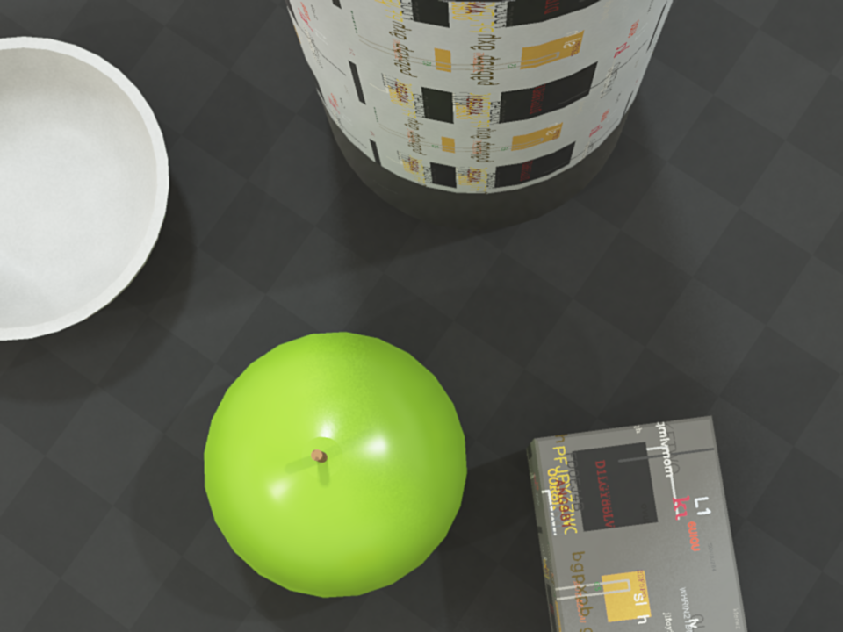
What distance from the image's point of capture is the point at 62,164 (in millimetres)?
350

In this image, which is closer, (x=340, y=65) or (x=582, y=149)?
(x=340, y=65)

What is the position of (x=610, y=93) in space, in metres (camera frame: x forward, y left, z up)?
(0.265, -0.041, 0.048)

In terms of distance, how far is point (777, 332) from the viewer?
33.8cm

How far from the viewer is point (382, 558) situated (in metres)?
0.284

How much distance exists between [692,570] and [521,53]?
135mm

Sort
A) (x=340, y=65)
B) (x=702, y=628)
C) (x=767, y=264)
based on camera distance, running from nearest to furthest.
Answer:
1. (x=340, y=65)
2. (x=702, y=628)
3. (x=767, y=264)

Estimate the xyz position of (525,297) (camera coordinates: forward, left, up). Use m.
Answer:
(0.342, -0.029, 0.005)

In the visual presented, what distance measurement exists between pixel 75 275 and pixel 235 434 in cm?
8.8

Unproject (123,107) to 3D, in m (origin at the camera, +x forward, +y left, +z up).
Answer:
(0.335, 0.081, 0.057)

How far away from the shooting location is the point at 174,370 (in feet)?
1.125

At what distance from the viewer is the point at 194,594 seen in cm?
33.3

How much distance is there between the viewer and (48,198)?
34.8cm

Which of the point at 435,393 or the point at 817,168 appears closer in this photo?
the point at 435,393

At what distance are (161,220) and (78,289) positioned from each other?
0.037 m

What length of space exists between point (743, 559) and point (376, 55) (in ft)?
0.587

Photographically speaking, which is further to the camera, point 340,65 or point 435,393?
point 435,393

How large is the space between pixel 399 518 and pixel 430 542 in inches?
0.62

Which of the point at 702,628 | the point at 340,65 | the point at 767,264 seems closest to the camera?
the point at 340,65

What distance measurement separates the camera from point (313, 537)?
279mm

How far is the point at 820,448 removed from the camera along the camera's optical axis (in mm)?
332

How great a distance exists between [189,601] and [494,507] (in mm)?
87

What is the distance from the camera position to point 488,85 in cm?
23.0
